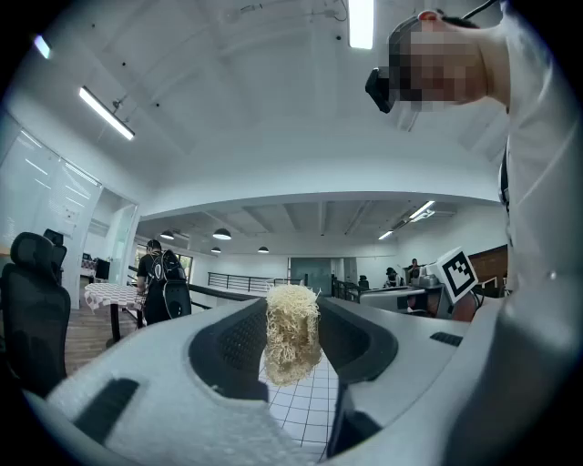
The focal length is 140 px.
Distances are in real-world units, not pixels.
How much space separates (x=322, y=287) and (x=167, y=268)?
6.958 meters

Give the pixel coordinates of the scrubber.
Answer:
[292,334]

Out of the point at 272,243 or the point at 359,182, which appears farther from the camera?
the point at 272,243

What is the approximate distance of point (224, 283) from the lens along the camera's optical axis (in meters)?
7.685

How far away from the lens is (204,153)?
229.6cm

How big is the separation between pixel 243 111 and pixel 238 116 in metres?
0.142

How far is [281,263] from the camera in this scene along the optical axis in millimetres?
7127

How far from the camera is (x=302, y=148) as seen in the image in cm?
178.6

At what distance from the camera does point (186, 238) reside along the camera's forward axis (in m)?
5.236

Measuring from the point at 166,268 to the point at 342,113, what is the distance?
131.98 inches

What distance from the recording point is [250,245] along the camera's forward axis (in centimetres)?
737.7

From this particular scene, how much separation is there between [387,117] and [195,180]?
11.776 feet

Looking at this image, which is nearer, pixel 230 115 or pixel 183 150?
pixel 230 115

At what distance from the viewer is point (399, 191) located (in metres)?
1.384

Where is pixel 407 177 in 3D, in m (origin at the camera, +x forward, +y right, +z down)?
(1.403, 1.510, -0.702)

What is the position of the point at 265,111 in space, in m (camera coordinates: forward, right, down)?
(1.926, -0.448, -2.084)

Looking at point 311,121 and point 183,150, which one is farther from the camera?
point 183,150

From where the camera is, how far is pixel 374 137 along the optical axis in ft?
5.389
